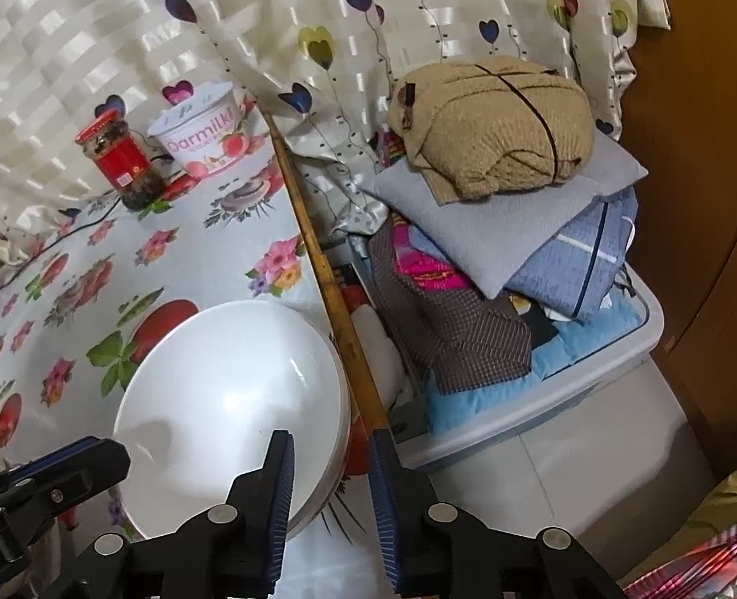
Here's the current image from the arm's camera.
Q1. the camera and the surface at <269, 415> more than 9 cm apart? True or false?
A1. True

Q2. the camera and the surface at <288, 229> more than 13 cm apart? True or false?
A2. True

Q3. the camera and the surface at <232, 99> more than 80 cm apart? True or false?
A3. False

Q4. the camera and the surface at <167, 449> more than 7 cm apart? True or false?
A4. True

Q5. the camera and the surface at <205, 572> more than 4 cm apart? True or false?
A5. True

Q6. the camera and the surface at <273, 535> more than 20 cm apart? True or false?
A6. False

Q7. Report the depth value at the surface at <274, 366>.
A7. 16.4 cm

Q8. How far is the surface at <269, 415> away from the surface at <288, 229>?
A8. 15.9 cm

